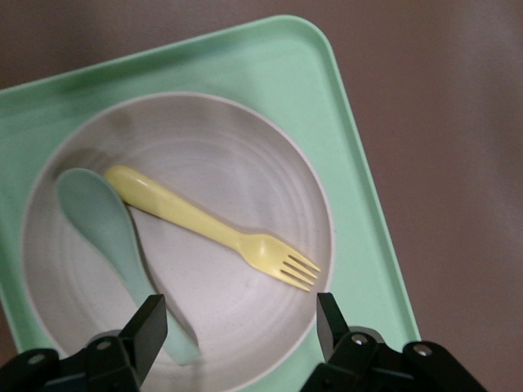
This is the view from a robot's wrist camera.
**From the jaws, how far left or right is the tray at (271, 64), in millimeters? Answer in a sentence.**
The sideways correction needed to align the end effector with the tray at (271, 64) is 18 millimeters right.

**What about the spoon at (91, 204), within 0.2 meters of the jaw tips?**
yes

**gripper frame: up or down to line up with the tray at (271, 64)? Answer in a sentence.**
In the tool frame, pointing straight at the tray at (271, 64) requires the gripper to move up.

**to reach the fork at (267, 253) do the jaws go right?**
yes

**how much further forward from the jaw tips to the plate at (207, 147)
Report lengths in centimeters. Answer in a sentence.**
The approach-axis offset between the TCP and the plate at (207, 147) is 6.8 centimeters.

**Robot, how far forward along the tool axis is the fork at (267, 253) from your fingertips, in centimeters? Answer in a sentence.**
Looking down the gripper's axis, the fingertips are behind the fork at (267, 253) by 5.7 centimeters.

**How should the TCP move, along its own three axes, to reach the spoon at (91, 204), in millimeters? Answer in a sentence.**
In the tool frame, the offset from the fingertips to the spoon at (91, 204) is 97 millimeters left, 51 millimeters up and 42 millimeters forward.

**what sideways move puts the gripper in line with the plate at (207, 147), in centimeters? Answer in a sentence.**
The arm's lateral step to align the jaws with the plate at (207, 147) is 2.7 centimeters left.

